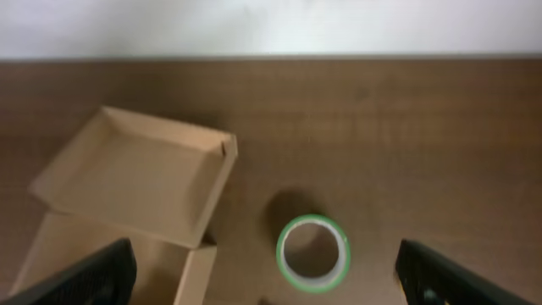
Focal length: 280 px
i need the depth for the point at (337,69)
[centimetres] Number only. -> 49.0
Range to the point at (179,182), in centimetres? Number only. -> 37.0
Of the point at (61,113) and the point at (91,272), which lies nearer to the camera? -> point at (91,272)
